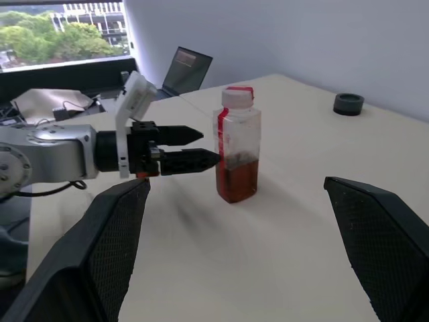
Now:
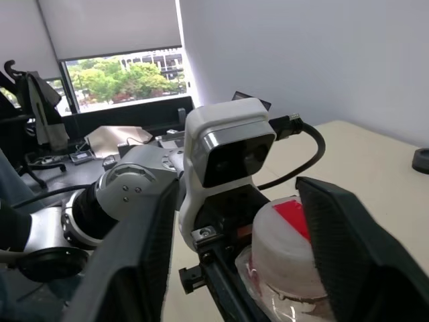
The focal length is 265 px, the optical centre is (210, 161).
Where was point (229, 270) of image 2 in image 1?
moved
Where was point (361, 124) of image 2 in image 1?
[295, 78]
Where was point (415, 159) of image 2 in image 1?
[336, 102]
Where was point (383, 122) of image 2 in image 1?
[314, 75]
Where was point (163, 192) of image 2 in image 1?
on the gripper
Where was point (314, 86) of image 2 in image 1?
[253, 41]
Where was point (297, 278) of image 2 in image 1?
moved
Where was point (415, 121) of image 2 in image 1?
[339, 72]
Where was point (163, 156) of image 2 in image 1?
moved
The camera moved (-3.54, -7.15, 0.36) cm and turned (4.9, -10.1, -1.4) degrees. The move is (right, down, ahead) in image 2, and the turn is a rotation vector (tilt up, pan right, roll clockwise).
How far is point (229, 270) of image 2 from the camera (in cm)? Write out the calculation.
In image 1: it moved, so can't triangulate
Estimated depth ≈ 12.2 cm
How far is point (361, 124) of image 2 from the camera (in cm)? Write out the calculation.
In image 1: (295, 78)
Lens distortion: small
Corrected for the turn = (295, 78) rotated by (-4.9, 10.1, 1.4) degrees = (349, 100)
Shift in y = 100 - 124 = -24 px
Pixels from centre = 100 - 161 = -61 px
Depth = (focal length · move down - pixels from centre · move ahead) / shift = (265 · (-7.15) - (-61) · 0.36) / (-24) = (-1894.75 - (-21.96)) / (-24) = -1872.79 / (-24) = 78.0 cm
